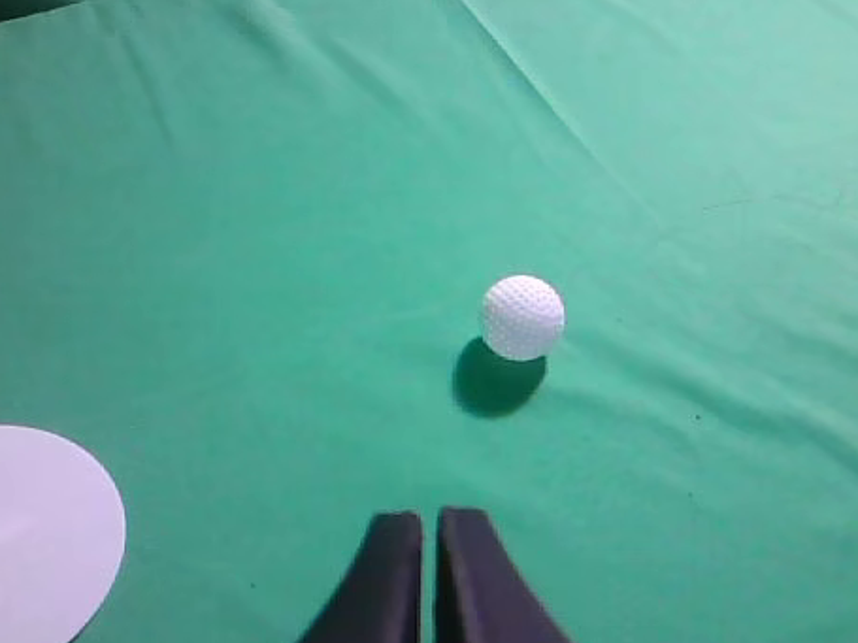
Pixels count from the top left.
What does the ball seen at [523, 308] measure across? 3.8 centimeters
